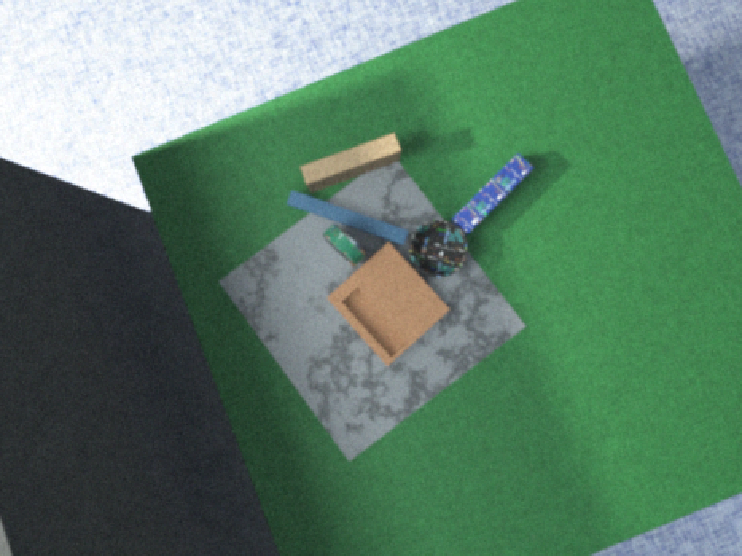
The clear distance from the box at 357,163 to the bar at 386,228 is 1.0 cm.
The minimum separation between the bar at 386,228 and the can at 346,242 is 1.2 cm.
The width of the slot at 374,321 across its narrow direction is 4.2 cm.
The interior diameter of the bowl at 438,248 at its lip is 9.9 cm.
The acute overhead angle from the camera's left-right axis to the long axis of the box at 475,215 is 45 deg.
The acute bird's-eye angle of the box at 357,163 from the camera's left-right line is 20 deg.
